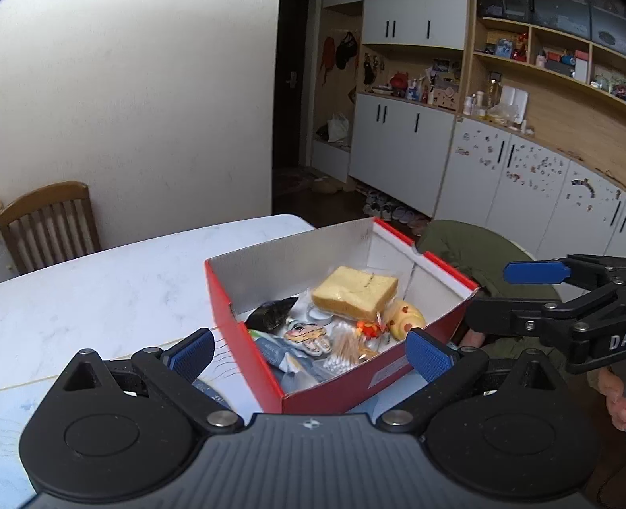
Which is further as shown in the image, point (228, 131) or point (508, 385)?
point (228, 131)

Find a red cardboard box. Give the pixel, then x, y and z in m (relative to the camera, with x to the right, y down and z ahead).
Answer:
(334, 386), at (0.018, 0.113, 0.238)

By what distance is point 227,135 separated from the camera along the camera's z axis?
1.163 m

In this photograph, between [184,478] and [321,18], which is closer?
[184,478]

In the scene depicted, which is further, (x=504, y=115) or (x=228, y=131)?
(x=504, y=115)

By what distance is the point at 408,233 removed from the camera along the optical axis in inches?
85.61

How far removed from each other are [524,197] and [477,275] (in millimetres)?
1243

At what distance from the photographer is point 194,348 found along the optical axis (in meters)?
0.111

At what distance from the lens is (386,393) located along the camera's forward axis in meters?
0.323

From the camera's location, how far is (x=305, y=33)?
2420mm

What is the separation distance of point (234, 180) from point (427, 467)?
1.366 metres

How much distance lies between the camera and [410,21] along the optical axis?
1.563 meters

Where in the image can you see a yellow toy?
[405, 323]

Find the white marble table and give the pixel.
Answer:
[107, 289]

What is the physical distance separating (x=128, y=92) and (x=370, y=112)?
73.82 inches

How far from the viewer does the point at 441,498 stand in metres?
0.034

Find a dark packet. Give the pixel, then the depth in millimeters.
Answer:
[272, 315], 371 millimeters

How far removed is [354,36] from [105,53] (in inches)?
95.35

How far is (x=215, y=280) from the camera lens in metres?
0.314

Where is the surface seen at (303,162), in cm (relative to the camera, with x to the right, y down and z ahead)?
(-10.8, -101.8, 317.7)

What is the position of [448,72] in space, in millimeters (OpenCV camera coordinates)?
(1035, -1386, 1787)
